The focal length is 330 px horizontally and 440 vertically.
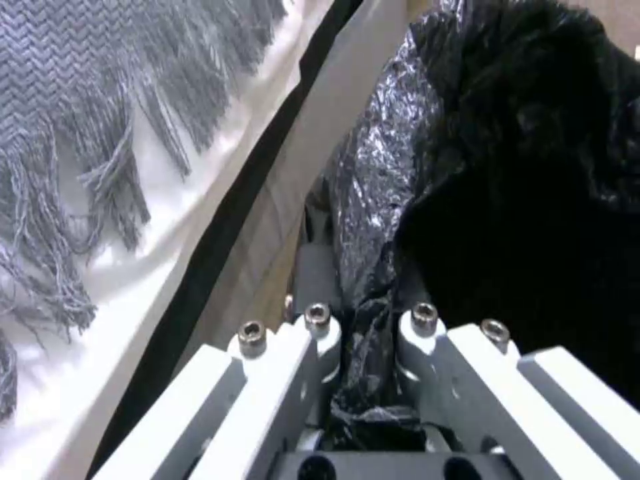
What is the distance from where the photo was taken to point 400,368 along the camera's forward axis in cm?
9.3

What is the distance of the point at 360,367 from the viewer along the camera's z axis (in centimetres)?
9.1

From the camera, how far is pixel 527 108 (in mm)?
136

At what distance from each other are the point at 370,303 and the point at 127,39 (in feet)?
0.872

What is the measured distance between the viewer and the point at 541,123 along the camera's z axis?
5.40 inches

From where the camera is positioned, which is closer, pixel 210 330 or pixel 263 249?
pixel 210 330

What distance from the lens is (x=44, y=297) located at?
0.212 m

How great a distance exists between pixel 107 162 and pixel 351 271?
23.3cm

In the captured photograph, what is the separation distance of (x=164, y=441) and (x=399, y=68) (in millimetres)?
116

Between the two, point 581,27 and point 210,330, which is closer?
point 581,27

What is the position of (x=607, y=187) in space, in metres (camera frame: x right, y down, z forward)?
(0.119, -0.016, 0.134)

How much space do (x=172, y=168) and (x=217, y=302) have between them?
31.0 cm

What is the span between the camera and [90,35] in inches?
8.96

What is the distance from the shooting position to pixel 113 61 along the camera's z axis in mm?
244

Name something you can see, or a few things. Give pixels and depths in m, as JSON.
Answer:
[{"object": "bed", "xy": [99, 134], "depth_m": 0.239}]

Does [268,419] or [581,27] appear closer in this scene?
[268,419]

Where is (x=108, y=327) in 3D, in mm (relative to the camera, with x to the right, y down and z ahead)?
(-167, 52, 254)

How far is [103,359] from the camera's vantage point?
9.87 inches
